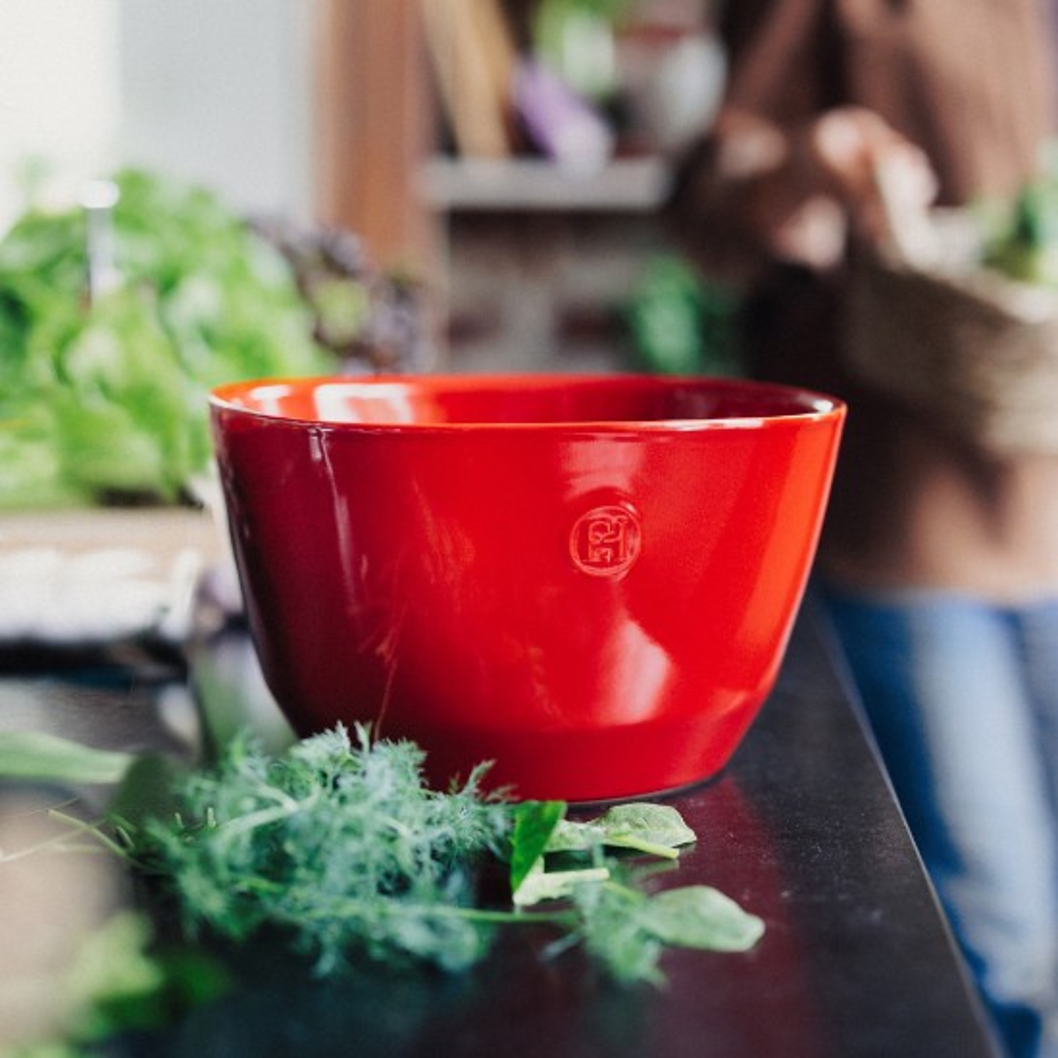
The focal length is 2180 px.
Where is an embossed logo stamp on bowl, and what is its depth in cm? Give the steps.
Position in the image: (606, 541)
Edges: (578, 568), (633, 510)
Span in the image = sqrt((633 - 578)^2 + (568 - 510)^2) = 80 px
Physical span ≈ 3.1 cm
Distance = focal length * physical span / span in the image = 2180 * 3.1 / 80 = 84.5 cm
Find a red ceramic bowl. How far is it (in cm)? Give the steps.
Position in the image: (529, 560)
Edges: (235, 543), (801, 583)
Span in the image = sqrt((801 - 235)^2 + (583 - 543)^2) = 567 px
Physical span ≈ 22.6 cm
Distance = focal length * physical span / span in the image = 2180 * 22.6 / 567 = 86.9 cm
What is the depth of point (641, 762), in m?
0.90
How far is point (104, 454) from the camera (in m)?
1.24
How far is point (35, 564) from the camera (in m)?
1.16
